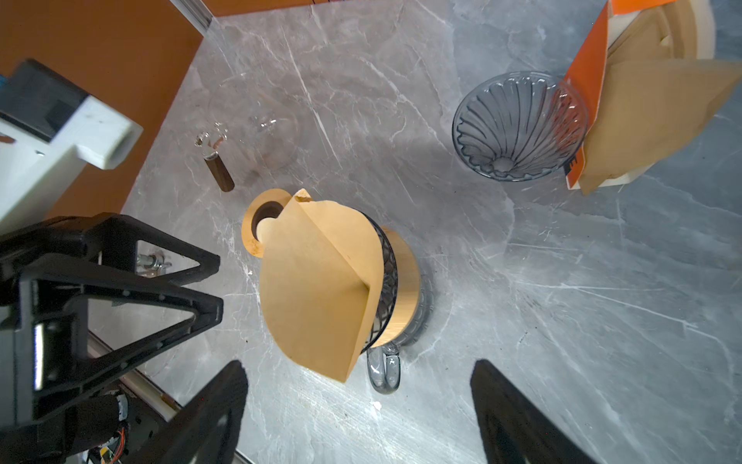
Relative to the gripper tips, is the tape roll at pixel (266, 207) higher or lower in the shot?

higher

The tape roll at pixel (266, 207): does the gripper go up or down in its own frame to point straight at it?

down

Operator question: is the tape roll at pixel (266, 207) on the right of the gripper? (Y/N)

N

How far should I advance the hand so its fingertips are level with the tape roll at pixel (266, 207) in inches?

11.8 in

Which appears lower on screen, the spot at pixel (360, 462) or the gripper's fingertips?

the spot at pixel (360, 462)

